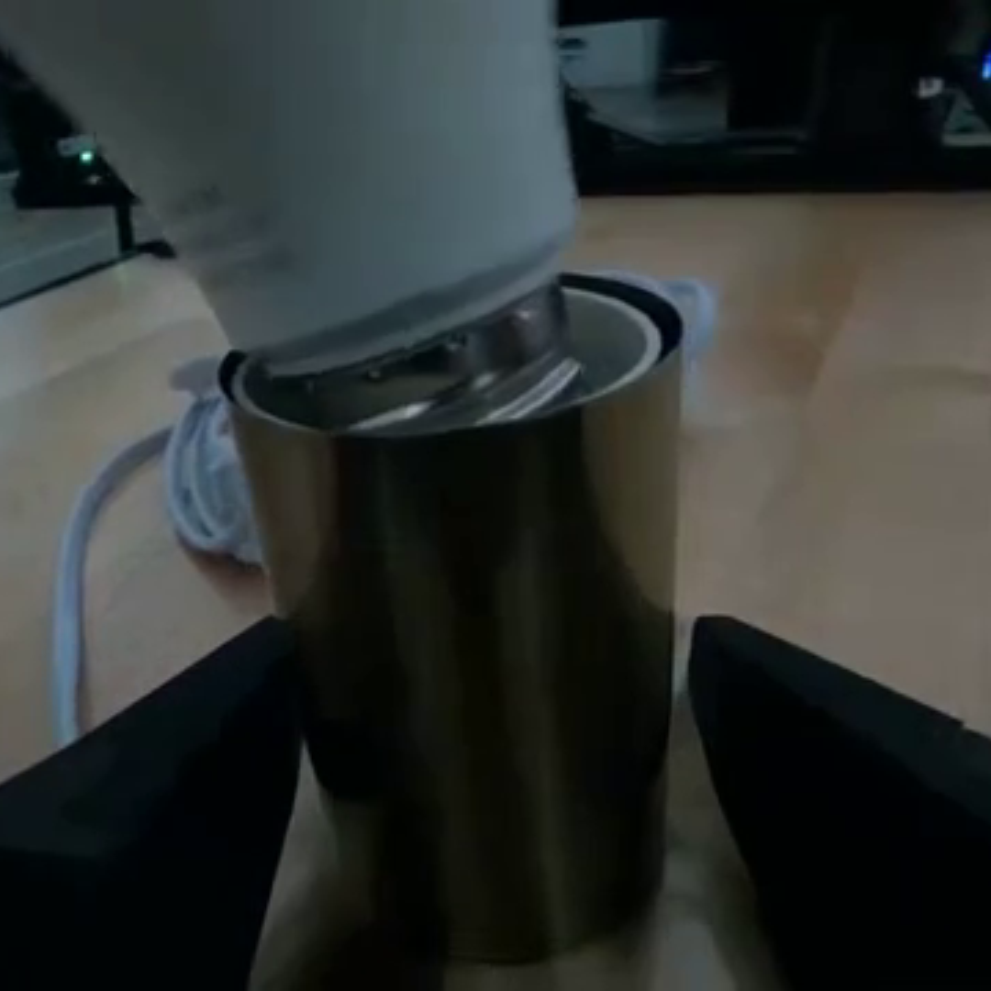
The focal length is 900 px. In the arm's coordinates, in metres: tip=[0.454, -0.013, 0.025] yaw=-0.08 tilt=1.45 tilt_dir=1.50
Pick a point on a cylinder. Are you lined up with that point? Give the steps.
Cylinder: pixel (474, 662)
Going straight down, the gripper lands at: (510, 853)
Gap right in the picture ≈ -0.003 m
Gap up in the picture ≈ -0.021 m, ignoring height (the point only appears above the landing spot because of the viewpoint)
Picture right, in the arm's axes = (cos(yaw), sin(yaw)) = (cos(-0.08), sin(-0.08)) = (0.997, -0.080)
Picture up, in the arm's axes = (-sin(yaw), cos(yaw)) = (0.080, 0.997)
Move = gap right · picture right + gap up · picture up = -0.003 · (0.997, -0.080) + (-0.021) · (0.080, 0.997) = (-0.005, -0.021) m
Target = tip + move = (0.454, -0.013) + (-0.005, -0.021) = (0.449, -0.034) m
Length of the move = √((-0.005)² + (-0.021)²) = 0.022 m
Lined up (within 0.02 m)? 0.022 ≥ 0.02, so no
